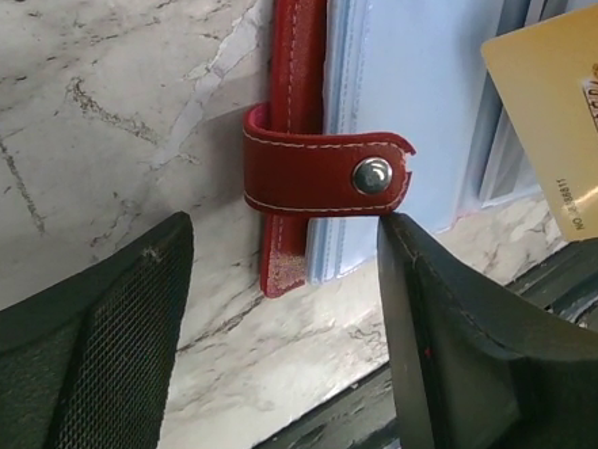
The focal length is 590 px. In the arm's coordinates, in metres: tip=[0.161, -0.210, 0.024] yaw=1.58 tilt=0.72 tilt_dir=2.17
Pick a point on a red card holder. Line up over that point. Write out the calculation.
Red card holder: at (301, 163)
Where the gripper would land: (250, 195)
Offset right in the image ≈ 0.000 m
Offset up in the image ≈ 0.021 m
Image right, in the arm's axes = (cos(yaw), sin(yaw)) = (cos(1.58), sin(1.58)) = (-0.009, 1.000)
Image up, in the arm's axes = (-sin(yaw), cos(yaw)) = (-1.000, -0.009)
Move = offset right × image right + offset up × image up = 0.000 × (-0.009, 1.000) + 0.021 × (-1.000, -0.009) = (-0.021, 0.000) m
New position = tip + move = (0.161, -0.210) + (-0.021, 0.000) = (0.140, -0.210) m
Distance to move = √((-0.021)² + 0.000²) = 0.021 m
Lined up already (within 0.02 m)? 0.021 ≥ 0.02, so no
